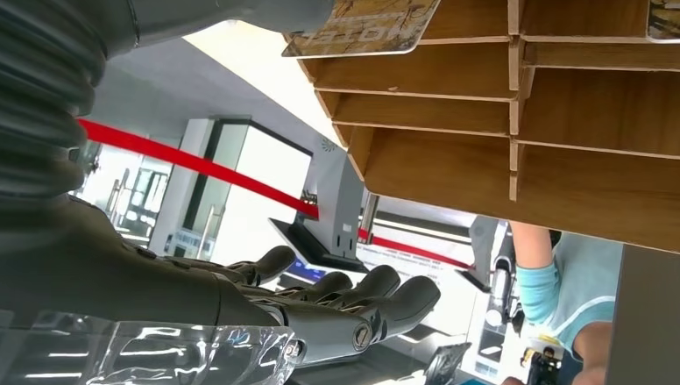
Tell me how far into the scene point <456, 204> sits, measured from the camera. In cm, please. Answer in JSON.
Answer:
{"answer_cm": 21.9}
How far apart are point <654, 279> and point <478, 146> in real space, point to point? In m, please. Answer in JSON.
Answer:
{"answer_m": 0.159}
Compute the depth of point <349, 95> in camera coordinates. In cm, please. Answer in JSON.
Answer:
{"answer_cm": 21.5}
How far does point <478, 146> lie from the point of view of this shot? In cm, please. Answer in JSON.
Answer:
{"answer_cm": 22.6}
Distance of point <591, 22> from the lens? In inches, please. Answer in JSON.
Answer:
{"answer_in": 4.9}
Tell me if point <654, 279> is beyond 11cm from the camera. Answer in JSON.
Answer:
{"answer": true}
